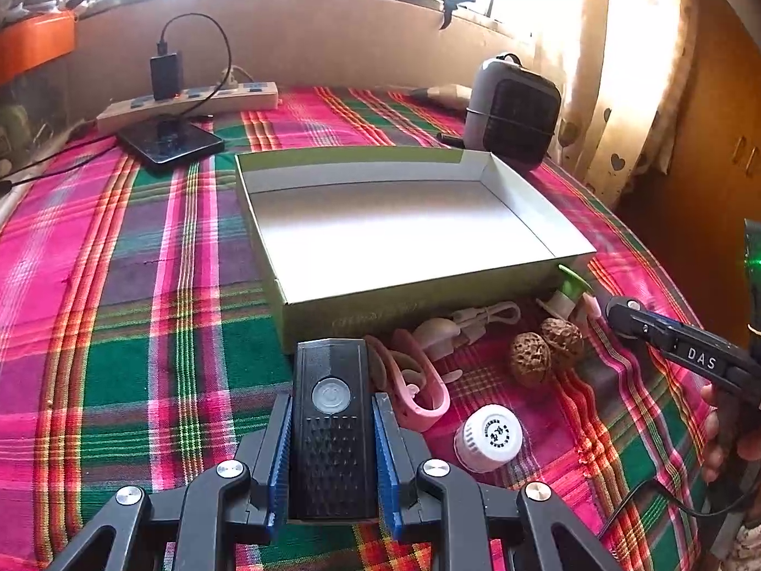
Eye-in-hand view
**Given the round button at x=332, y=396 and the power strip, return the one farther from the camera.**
power strip

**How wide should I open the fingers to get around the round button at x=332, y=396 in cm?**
1.3

